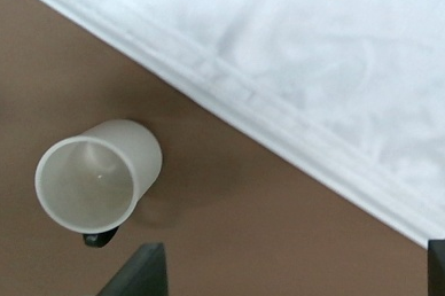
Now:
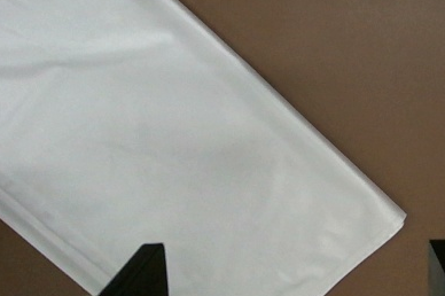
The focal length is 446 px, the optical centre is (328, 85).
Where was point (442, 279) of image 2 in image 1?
on the gripper
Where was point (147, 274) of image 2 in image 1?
on the gripper
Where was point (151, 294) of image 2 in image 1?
on the gripper
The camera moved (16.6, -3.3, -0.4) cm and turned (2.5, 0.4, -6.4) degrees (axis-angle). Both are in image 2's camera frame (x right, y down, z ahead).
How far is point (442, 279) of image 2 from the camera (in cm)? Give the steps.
In image 1: it moves with the camera, so can't triangulate
Depth ~ 12.9 cm
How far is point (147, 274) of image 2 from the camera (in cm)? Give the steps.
In image 1: it moves with the camera, so can't triangulate
Depth ~ 13.3 cm
